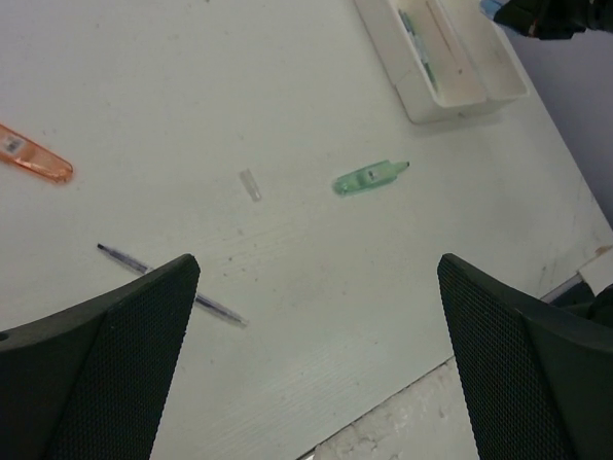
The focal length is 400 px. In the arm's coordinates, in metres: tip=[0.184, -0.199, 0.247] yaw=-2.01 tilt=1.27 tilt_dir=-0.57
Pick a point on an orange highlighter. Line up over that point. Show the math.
Orange highlighter: pixel (19, 150)
Going straight down, the gripper lands at: (212, 343)
Offset right in the image ≈ -0.175 m
Offset up in the image ≈ 0.141 m
Image right, in the arm's axes = (cos(yaw), sin(yaw)) = (cos(-2.01), sin(-2.01)) = (-0.425, -0.905)
Image up, in the arm's axes = (-sin(yaw), cos(yaw)) = (0.905, -0.425)
Move = offset right * image right + offset up * image up = -0.175 * (-0.425, -0.905) + 0.141 * (0.905, -0.425) = (0.202, 0.098) m
Goal = tip + move = (0.184, -0.199) + (0.202, 0.098) = (0.386, -0.101) m
Distance to move = sqrt(0.202^2 + 0.098^2) = 0.225 m
Lined up to begin with (within 0.02 m)? 0.225 >= 0.02, so no
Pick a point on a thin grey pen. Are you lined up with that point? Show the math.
Thin grey pen: pixel (121, 258)
Going straight down, the gripper lands at: (212, 343)
Offset right in the image ≈ -0.084 m
Offset up in the image ≈ 0.064 m
Image right, in the arm's axes = (cos(yaw), sin(yaw)) = (cos(-2.01), sin(-2.01)) = (-0.425, -0.905)
Image up, in the arm's axes = (-sin(yaw), cos(yaw)) = (0.905, -0.425)
Move = offset right * image right + offset up * image up = -0.084 * (-0.425, -0.905) + 0.064 * (0.905, -0.425) = (0.094, 0.049) m
Goal = tip + move = (0.184, -0.199) + (0.094, 0.049) = (0.278, -0.150) m
Distance to move = sqrt(0.094^2 + 0.049^2) = 0.106 m
Lined up (within 0.02 m)? 0.106 >= 0.02, so no
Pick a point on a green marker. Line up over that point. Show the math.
Green marker: pixel (373, 176)
Going straight down, the gripper lands at: (212, 343)
Offset right in the image ≈ 0.159 m
Offset up in the image ≈ 0.192 m
Image right, in the arm's axes = (cos(yaw), sin(yaw)) = (cos(-2.01), sin(-2.01)) = (-0.425, -0.905)
Image up, in the arm's axes = (-sin(yaw), cos(yaw)) = (0.905, -0.425)
Move = offset right * image right + offset up * image up = 0.159 * (-0.425, -0.905) + 0.192 * (0.905, -0.425) = (0.106, -0.225) m
Goal = tip + move = (0.184, -0.199) + (0.106, -0.225) = (0.290, -0.424) m
Distance to move = sqrt(0.106^2 + (-0.225)^2) = 0.249 m
Lined up to begin with (within 0.02 m)? 0.249 >= 0.02, so no
